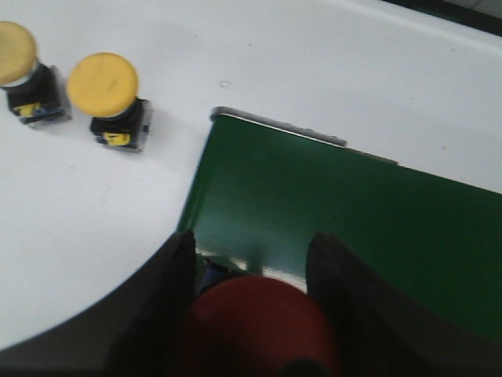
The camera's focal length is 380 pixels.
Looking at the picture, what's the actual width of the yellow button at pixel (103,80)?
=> 0.037 meters.
